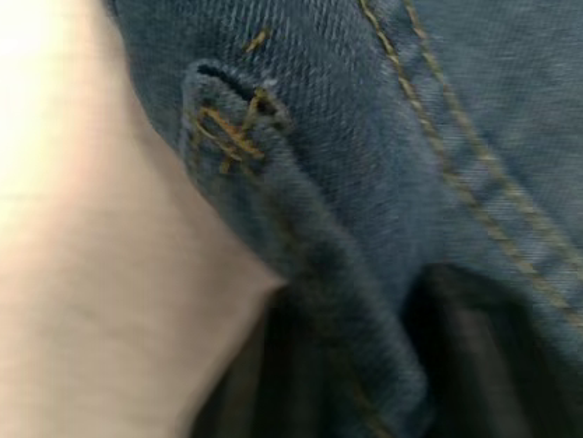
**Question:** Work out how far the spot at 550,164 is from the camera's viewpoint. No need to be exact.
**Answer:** 10 cm.

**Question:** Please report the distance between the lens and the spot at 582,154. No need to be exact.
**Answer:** 10 cm.

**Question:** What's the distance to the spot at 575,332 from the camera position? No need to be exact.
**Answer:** 9 cm.

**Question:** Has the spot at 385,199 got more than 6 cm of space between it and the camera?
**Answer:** Yes.

